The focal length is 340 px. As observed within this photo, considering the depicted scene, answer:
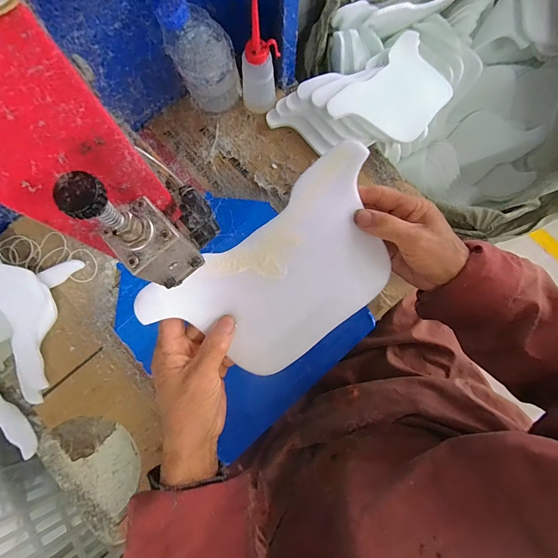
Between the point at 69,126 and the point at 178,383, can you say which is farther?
the point at 178,383

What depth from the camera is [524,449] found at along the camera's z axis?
26.0 centimetres

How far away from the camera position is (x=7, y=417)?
0.468 metres

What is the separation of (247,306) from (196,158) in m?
0.326

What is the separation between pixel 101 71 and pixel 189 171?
6.62 inches

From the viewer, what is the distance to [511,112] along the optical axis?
2.178ft

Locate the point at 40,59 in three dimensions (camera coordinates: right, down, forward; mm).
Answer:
(-76, -70, 105)

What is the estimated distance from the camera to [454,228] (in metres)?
0.588

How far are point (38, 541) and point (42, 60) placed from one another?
604 mm

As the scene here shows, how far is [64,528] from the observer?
503 mm

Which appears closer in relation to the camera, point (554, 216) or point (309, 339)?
point (309, 339)

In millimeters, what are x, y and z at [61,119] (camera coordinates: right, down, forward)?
(-82, -61, 126)

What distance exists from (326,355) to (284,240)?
9.44 inches

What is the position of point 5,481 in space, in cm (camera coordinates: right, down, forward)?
(-38.2, 28.2, 47.5)

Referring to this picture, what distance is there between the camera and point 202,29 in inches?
16.55

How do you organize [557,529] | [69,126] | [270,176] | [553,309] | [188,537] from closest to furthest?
1. [69,126]
2. [557,529]
3. [188,537]
4. [553,309]
5. [270,176]

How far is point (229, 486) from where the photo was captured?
0.300 meters

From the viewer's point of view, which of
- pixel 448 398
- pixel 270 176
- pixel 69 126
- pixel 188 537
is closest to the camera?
pixel 69 126

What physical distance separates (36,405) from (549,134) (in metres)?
0.969

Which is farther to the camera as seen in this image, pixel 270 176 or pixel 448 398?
pixel 270 176

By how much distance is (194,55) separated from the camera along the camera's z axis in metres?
0.432

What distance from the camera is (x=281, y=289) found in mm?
324

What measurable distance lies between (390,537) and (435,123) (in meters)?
0.678
